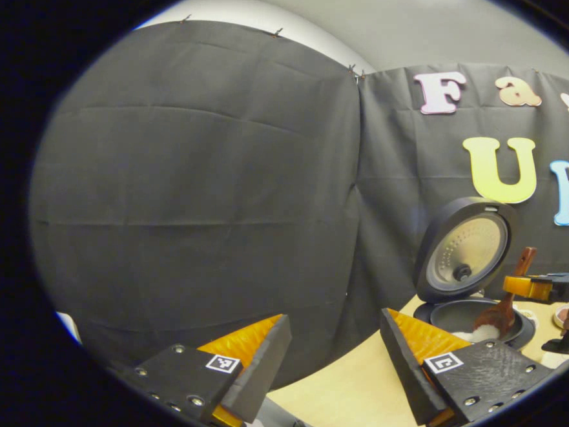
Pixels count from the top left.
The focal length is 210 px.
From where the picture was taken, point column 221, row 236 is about 65.2 cm away.
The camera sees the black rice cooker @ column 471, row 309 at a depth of 27.7 cm.
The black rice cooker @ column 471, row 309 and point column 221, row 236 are 74.8 cm apart.
